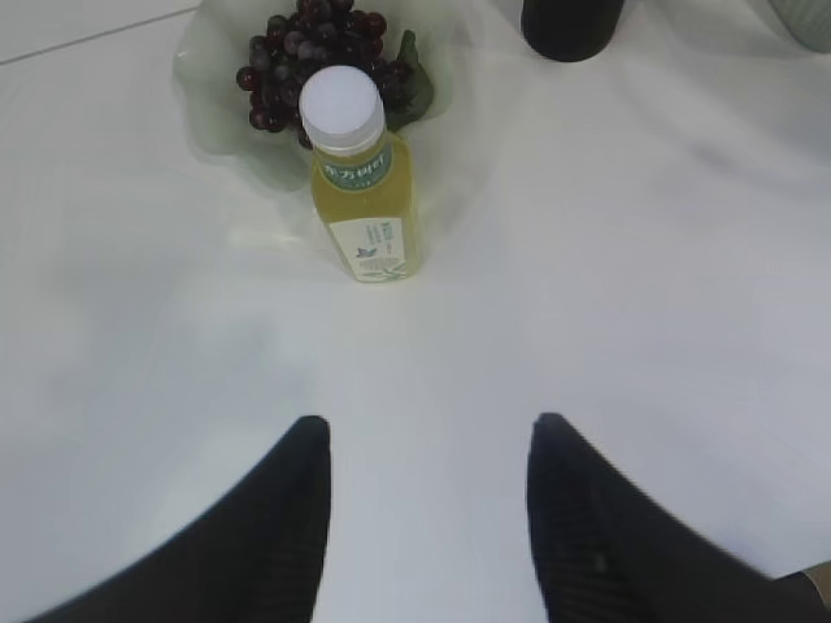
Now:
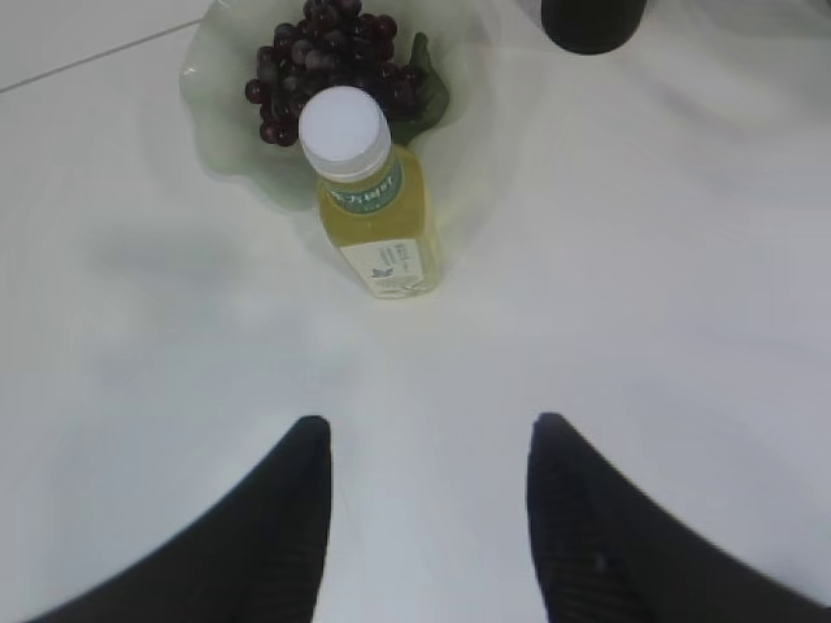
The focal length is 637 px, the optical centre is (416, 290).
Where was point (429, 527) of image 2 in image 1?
[401, 499]
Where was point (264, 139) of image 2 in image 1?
[253, 125]
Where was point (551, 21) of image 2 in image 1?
[530, 30]
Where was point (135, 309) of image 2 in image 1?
[118, 284]
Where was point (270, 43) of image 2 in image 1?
[263, 33]
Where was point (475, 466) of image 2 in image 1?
[447, 442]
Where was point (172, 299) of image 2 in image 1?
[155, 275]
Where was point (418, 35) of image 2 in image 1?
[407, 32]
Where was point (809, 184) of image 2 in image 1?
[764, 190]
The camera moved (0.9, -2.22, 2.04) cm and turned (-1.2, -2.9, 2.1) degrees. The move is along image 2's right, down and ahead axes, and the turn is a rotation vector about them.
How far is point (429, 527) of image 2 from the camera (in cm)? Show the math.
Match in image 1: (401, 499)
Lens distortion: small
With the camera's turn undone = (401, 499) rotated by (1.2, 2.9, -2.1) degrees = (441, 484)
Parallax in y = 484 - 527 = -43 px
Pixels from centre = 484 - 290 = 194 px
Depth = (focal length × move down - pixels from centre × move ahead) / parallax = (637 × (-2.22) - 194 × 2.04) / (-43) = (-1414.14 - 395.76) / (-43) = -1809.9 / (-43) = 42.1 cm
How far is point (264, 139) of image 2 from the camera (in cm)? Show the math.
Match in image 1: (253, 125)
Lens distortion: small
With the camera's turn undone = (253, 125) rotated by (1.2, 2.9, -2.1) degrees = (280, 118)
Parallax in y = 118 - 139 = -21 px
Pixels from centre = 118 - 290 = -172 px
Depth = (focal length × move down - pixels from centre × move ahead) / parallax = (637 × (-2.22) - (-172) × 2.04) / (-21) = (-1414.14 - (-350.88)) / (-21) = -1063.26 / (-21) = 50.6 cm
